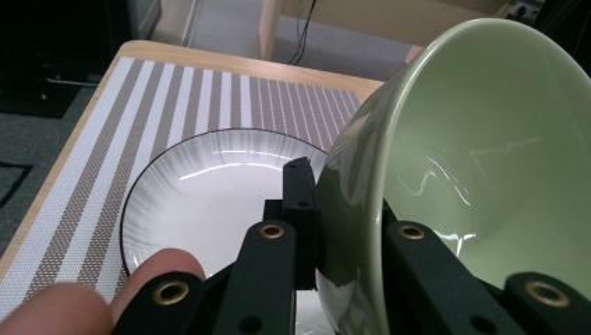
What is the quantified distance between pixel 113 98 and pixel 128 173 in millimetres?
102

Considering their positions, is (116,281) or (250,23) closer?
(116,281)

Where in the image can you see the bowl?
(480,173)

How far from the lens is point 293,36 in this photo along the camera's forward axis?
1636 mm

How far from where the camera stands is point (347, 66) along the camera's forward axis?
1.94 meters

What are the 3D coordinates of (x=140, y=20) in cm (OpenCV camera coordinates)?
(-68.3, -65.0, 132.9)

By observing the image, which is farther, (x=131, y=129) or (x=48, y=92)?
(x=48, y=92)

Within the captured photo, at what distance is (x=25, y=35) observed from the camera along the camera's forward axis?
1.04 meters

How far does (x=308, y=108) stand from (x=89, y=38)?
127.5cm

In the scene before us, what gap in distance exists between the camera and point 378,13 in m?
1.49

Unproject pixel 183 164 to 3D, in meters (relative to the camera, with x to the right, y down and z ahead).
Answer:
(-0.087, -0.002, 0.238)

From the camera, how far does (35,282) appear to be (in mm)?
175

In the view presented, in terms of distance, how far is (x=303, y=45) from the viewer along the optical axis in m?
1.52

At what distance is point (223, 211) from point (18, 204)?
37.29 inches

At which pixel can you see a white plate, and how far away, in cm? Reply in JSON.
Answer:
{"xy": [211, 203], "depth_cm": 23.6}

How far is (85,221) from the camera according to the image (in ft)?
0.68

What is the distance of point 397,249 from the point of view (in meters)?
0.07

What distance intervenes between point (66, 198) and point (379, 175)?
0.23 m

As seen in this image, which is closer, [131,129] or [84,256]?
[84,256]
